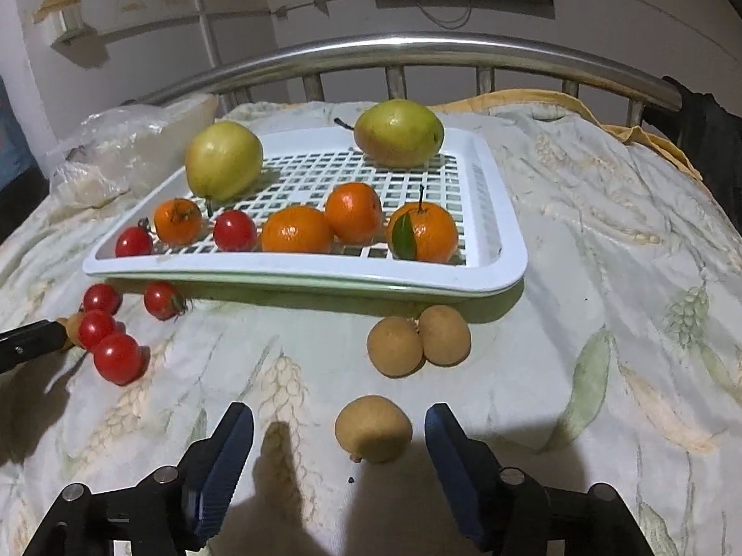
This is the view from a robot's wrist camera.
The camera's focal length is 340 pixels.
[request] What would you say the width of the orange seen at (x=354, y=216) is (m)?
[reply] roughly 0.034 meters
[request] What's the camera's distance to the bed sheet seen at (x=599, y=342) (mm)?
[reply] Its depth is about 136 millimeters.
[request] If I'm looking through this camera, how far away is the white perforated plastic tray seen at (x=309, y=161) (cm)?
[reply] It's about 32.1 centimeters away.
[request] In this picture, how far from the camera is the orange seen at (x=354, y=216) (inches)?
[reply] Roughly 7.3 inches from the viewpoint.
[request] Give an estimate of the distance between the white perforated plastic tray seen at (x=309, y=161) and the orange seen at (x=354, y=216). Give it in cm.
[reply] My estimate is 17.5 centimeters.
